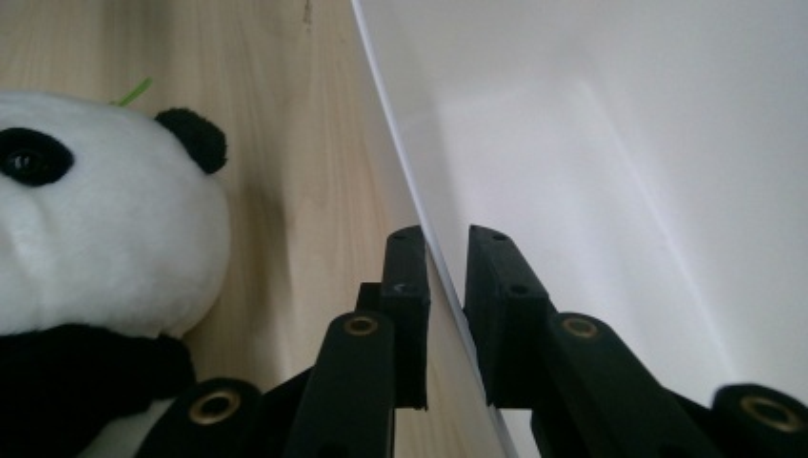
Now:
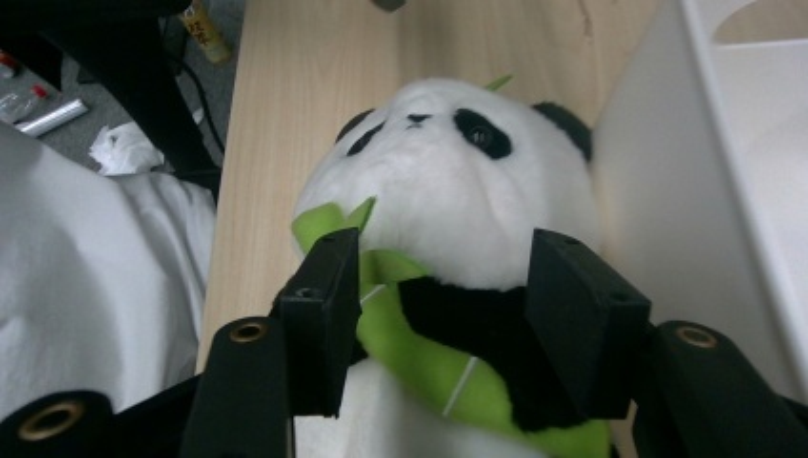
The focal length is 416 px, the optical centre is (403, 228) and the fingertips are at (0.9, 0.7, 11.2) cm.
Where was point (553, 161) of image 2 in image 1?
[120, 182]
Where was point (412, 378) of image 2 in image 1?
out of view
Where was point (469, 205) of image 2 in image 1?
out of view
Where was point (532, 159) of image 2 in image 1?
[84, 183]
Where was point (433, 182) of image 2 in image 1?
out of view
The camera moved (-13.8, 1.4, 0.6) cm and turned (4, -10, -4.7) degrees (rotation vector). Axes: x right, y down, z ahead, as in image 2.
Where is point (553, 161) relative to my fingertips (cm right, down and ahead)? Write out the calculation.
Same point in image 1: (120, 182)
Lens distortion: small
Without the rotation = (120, 182) rotated by (-4, 10, 4.7) degrees = (220, 196)
Parallax in x = 220 − 553 = -333 px
Pixels from centre = 220 − 403 = -183 px
Depth = (focal length × move right − pixels from centre × move ahead) / parallax = (416 × (-13.8) − (-183) × 0.6) / (-333) = (-5740.8 − (-109.8)) / (-333) = -5631 / (-333) = 16.9 cm
Right of the camera = (x − centre x) × depth / focal length = (553 − 403) × 16.9 / 416 = 6.1 cm
Down from the camera = (y − centre y) × depth / focal length = (161 − 228) × 16.9 / 416 = -2.7 cm
From the fingertips = (right, down, depth) − fingertips = (6.1, -2.7, 16.9) − (0.9, 0.7, 11.2) = (5.2, -3.4, 5.7) cm
Between the fingers? no
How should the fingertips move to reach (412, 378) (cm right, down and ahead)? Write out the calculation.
Same point in image 1: out of view, so can't triangulate
Estimated depth ≈ 12.4 cm
Right of the camera = (x − centre x) × depth / focal length = (412 − 403) × 12.4 / 416 = 0.3 cm
Down from the camera = (y − centre y) × depth / focal length = (378 − 228) × 12.4 / 416 = 4.5 cm
From the fingertips = (right, down, depth) − fingertips = (0.3, 4.5, 12.4) − (0.9, 0.7, 11.2) = (-0.6, 3.8, 1.2) cm
Between the fingers? no
